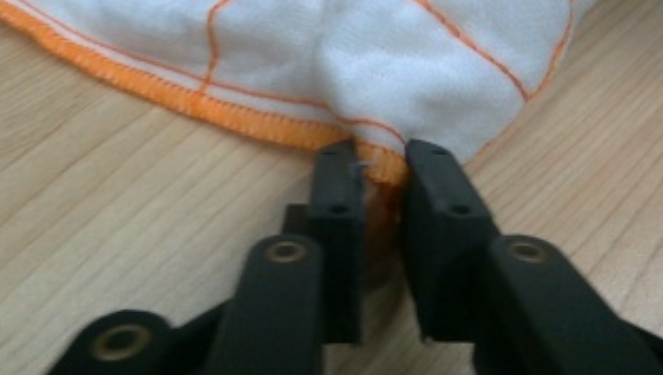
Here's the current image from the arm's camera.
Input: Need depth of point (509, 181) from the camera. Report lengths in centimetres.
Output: 11.5
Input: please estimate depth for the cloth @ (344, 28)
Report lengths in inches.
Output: 3.5
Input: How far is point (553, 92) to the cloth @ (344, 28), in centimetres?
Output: 7.1
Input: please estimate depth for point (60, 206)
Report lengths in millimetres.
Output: 117
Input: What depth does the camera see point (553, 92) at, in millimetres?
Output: 127
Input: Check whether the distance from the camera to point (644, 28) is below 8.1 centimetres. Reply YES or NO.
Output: NO
